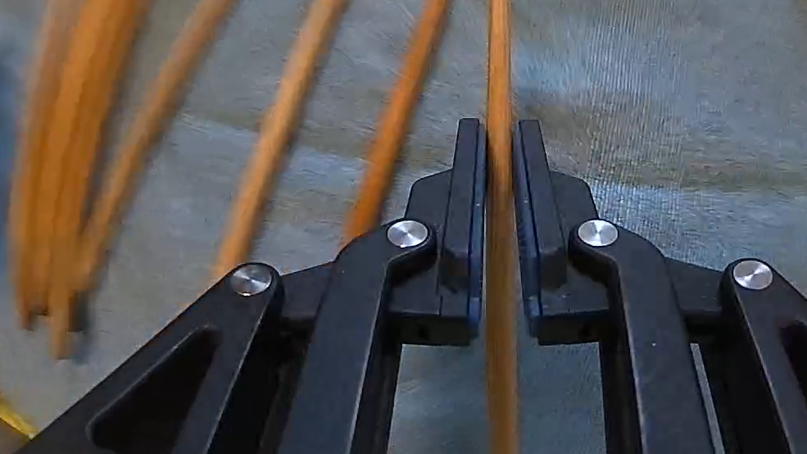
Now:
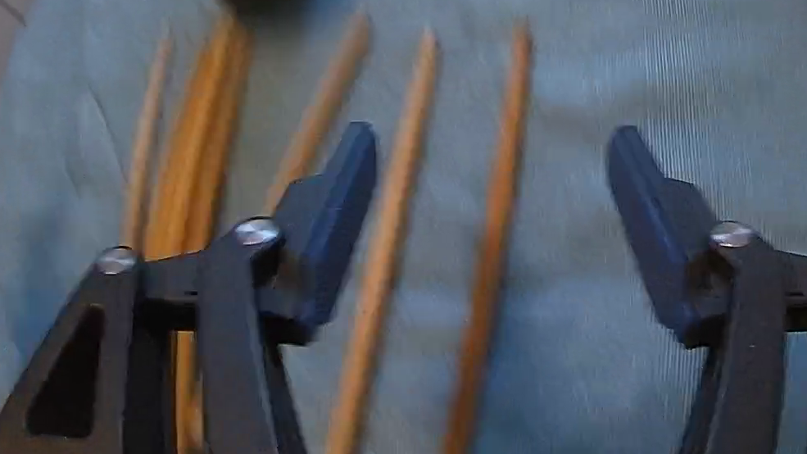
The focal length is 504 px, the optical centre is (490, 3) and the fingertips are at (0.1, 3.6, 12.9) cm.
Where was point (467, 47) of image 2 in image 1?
out of view
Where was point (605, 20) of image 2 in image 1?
out of view
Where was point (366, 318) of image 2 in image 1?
[257, 173]
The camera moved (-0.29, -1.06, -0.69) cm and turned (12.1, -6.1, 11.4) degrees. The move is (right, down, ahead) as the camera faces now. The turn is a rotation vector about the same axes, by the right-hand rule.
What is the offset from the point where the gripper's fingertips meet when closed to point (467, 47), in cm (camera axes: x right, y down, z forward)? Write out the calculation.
Match in image 1: out of view, so can't triangulate
Estimated depth ~ 21.1 cm
Right of the camera = (x - centre x) * depth / focal length = (467 - 490) * 21.1 / 504 = -1.0 cm
Down from the camera = (y - centre y) * depth / focal length = (47 - 3) * 21.1 / 504 = 1.8 cm
Offset = (right, down, depth) - fingertips = (-1.0, 1.8, 21.1) - (0.1, 3.6, 12.9) = (-1.1, -1.8, 8.2) cm
Between the fingers? no
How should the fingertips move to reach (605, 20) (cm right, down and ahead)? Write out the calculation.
Match in image 1: out of view, so can't triangulate
Estimated depth ~ 20.3 cm
Right of the camera = (x - centre x) * depth / focal length = (605 - 490) * 20.3 / 504 = 4.6 cm
Down from the camera = (y - centre y) * depth / focal length = (20 - 3) * 20.3 / 504 = 0.7 cm
Offset = (right, down, depth) - fingertips = (4.6, 0.7, 20.3) - (0.1, 3.6, 12.9) = (4.5, -2.9, 7.4) cm
Between the fingers? no
